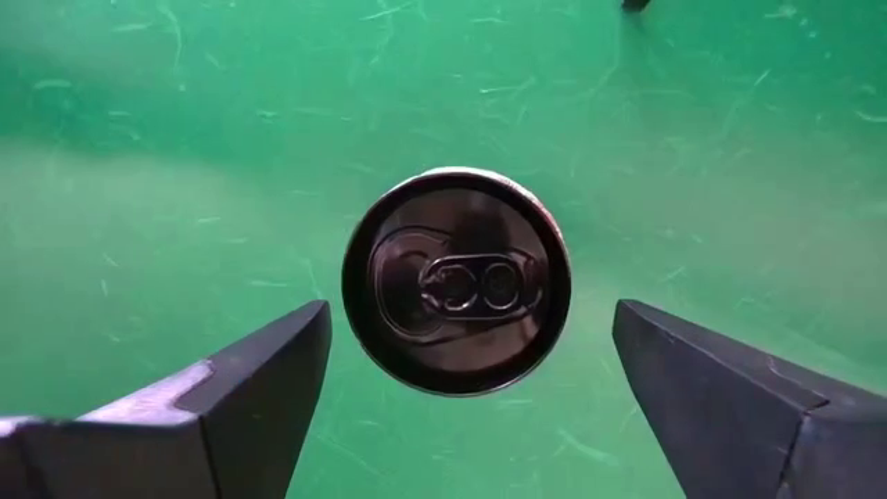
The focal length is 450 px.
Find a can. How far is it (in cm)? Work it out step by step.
Position in the image: (458, 264)
Edges: (343, 281), (570, 281)
Apparent size = 570 - 343 = 227 px
Real size ≈ 5.4 cm
Distance from the camera = focal length × real size / apparent size = 450 × 5.4 / 227 = 10.7 cm
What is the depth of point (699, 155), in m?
0.239
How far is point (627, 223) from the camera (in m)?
0.249
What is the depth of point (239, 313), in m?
0.281
